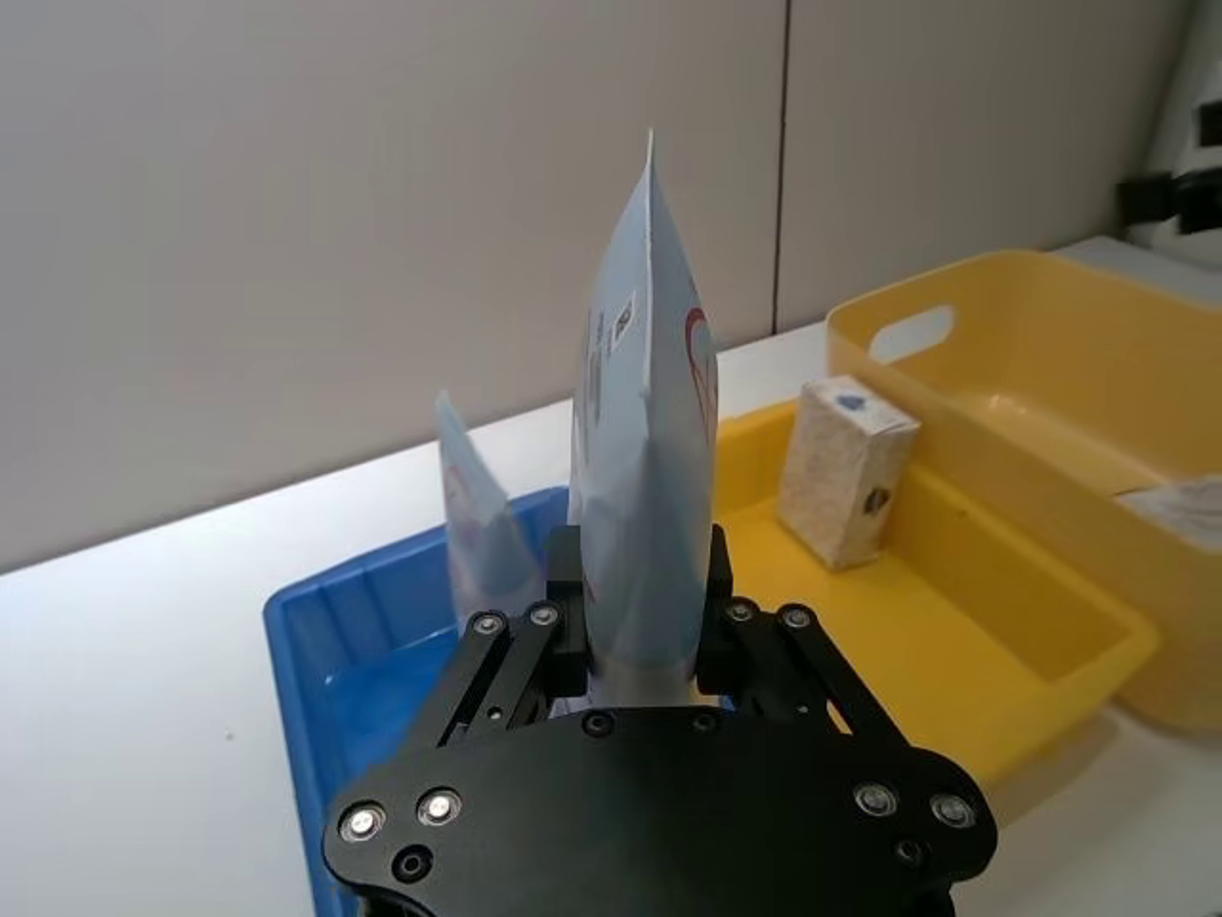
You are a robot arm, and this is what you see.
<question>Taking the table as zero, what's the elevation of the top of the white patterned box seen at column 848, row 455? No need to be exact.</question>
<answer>approx. 11 cm</answer>
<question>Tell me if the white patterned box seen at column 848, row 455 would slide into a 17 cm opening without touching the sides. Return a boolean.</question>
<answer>true</answer>
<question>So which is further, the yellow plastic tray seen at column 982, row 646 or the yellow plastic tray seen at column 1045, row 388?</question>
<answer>the yellow plastic tray seen at column 1045, row 388</answer>
